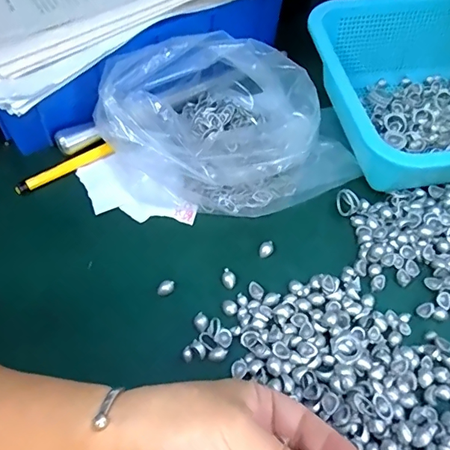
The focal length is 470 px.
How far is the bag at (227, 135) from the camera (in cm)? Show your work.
Endpoints: (109, 144), (344, 145)
Physical size ≈ 18.6 cm
Apparent size = √((344 − 109)² + (145 − 144)²) = 235 px
Distance from the camera = focal length × physical size / apparent size = 470 × 18.6 / 235 = 37.2 cm
